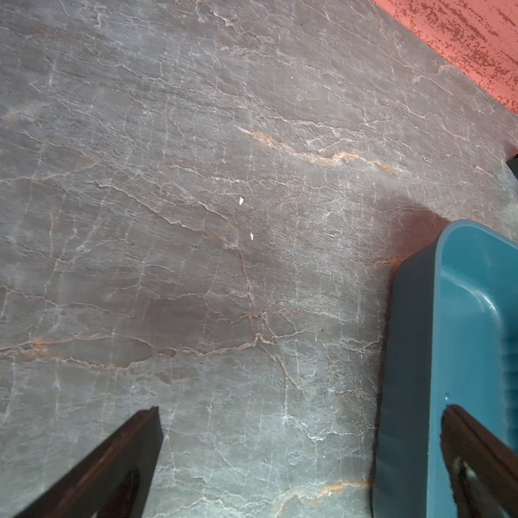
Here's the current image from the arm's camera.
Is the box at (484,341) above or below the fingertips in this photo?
above
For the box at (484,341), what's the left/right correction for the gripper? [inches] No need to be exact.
7 to the right
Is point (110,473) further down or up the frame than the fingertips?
down
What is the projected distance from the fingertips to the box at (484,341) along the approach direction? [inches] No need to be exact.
6
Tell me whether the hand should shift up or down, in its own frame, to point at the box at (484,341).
down
